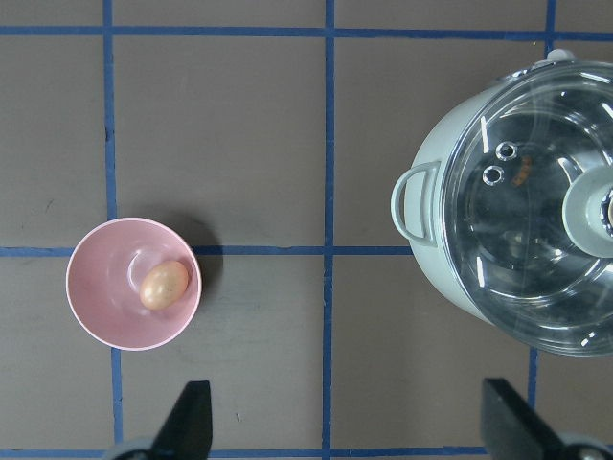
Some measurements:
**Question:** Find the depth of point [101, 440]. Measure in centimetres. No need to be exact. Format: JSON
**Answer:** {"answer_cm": 51}

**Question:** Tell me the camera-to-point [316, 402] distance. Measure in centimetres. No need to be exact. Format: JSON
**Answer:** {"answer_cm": 52}

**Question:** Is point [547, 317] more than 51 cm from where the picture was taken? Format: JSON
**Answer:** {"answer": false}

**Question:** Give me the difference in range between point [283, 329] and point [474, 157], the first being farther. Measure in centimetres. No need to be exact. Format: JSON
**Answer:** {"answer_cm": 13}

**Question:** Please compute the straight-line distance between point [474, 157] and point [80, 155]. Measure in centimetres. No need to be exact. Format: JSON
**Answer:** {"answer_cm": 41}

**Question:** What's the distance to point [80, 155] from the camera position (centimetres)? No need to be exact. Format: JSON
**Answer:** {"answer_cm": 49}

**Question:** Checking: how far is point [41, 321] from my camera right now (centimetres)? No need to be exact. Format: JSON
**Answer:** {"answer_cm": 50}

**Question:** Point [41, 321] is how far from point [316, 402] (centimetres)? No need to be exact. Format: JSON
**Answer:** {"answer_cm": 33}

